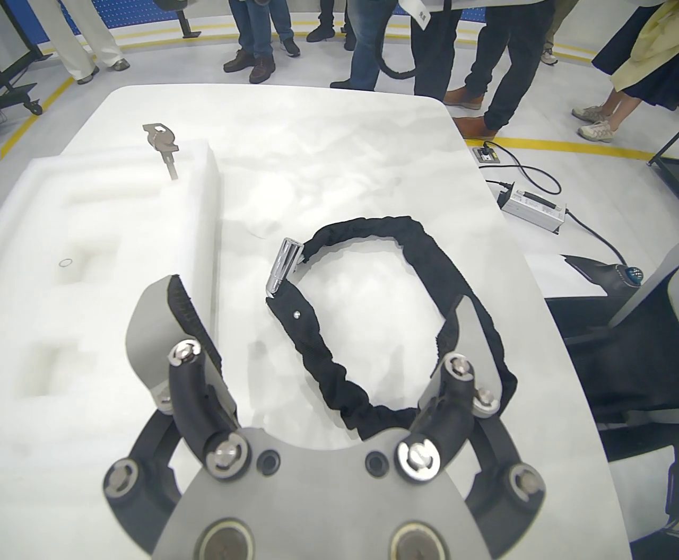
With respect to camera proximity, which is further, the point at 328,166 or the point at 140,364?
the point at 328,166

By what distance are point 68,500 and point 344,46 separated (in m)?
2.882

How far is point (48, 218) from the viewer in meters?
0.231

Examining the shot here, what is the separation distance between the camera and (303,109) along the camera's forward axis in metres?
0.406

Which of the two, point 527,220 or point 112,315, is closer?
point 112,315

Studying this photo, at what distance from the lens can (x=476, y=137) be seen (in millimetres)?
1448

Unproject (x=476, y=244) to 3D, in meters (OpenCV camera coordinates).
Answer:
(0.174, -0.047, 0.286)

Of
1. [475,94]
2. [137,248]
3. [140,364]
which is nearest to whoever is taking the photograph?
[140,364]

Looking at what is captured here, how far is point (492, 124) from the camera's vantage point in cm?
137.1

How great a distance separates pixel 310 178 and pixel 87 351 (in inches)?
11.14

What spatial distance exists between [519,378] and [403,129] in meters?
0.381

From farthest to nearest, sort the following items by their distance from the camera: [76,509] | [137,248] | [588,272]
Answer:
1. [588,272]
2. [137,248]
3. [76,509]

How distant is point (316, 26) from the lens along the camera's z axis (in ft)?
6.997

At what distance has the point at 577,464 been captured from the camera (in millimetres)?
177

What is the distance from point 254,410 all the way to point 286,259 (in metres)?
0.125

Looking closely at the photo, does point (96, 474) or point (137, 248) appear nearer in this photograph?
point (96, 474)

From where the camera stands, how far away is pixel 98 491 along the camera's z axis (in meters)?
0.157

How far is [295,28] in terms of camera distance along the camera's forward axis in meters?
2.133

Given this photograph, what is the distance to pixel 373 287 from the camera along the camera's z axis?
0.251 meters

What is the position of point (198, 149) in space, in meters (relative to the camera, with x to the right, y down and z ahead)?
(-0.142, -0.153, 0.280)

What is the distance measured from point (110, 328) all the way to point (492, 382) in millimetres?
237

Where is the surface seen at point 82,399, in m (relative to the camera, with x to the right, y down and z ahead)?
(-0.159, 0.075, 0.155)

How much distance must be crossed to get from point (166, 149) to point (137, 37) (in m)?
3.298
